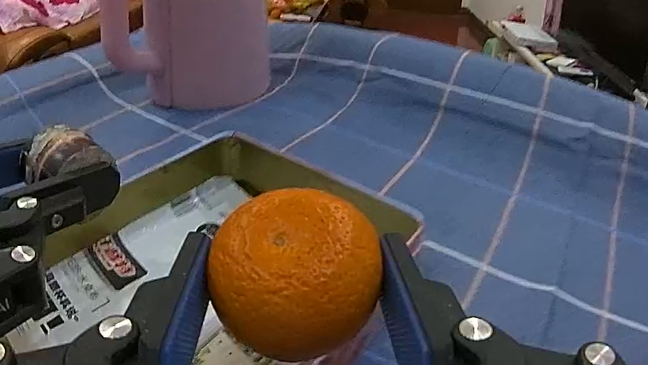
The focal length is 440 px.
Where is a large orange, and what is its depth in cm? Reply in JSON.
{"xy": [295, 259], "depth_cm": 9.8}
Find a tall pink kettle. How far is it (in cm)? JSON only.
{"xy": [205, 56], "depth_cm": 41.7}
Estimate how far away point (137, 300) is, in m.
0.086
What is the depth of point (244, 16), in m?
0.419
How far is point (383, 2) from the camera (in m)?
3.203
